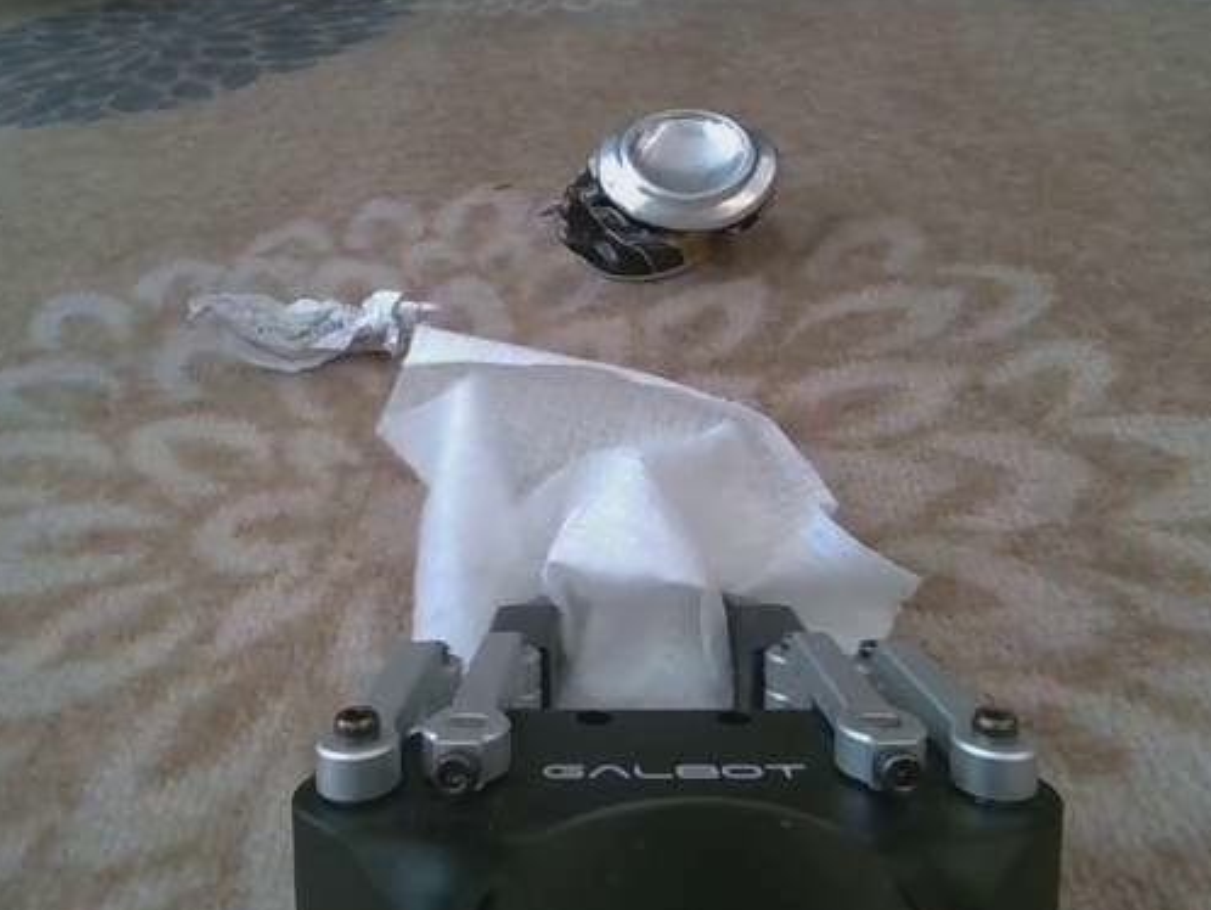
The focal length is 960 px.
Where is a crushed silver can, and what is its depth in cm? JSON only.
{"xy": [667, 193], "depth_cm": 33.7}
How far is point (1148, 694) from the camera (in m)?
0.196
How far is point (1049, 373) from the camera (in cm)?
28.5
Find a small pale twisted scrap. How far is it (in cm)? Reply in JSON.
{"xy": [305, 319], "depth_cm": 32.7}
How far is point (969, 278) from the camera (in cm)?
33.2
